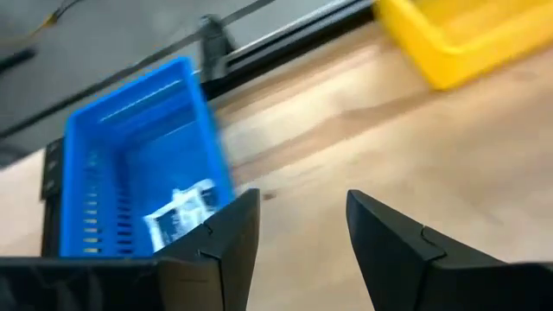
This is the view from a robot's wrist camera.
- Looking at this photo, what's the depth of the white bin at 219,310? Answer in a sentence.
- This image doesn't seem to have a white bin in it.
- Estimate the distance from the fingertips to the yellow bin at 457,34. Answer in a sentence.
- It's 205 mm.
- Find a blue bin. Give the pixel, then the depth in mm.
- 130,164, 254 mm
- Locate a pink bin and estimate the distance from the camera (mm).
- This image doesn't seem to have a pink bin in it.
